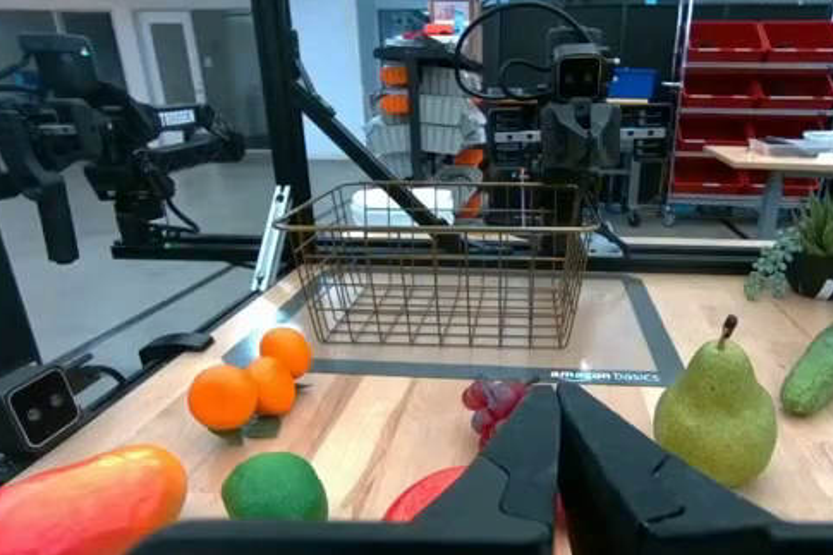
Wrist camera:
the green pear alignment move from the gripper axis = 11.5 cm right; 11.0 cm down
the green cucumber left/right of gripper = Right
